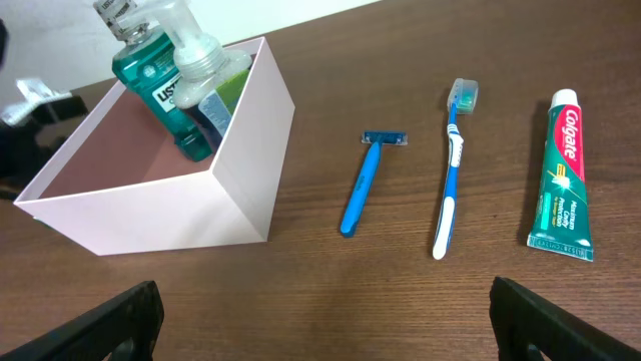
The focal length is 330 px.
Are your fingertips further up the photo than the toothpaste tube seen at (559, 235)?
No.
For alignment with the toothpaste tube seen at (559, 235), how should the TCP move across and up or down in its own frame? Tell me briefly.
Go 151 mm to the right and 45 mm down.
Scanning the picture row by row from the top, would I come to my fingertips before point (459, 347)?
Yes.
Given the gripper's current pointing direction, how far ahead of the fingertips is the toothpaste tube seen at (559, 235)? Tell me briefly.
The toothpaste tube seen at (559, 235) is 99 mm ahead.
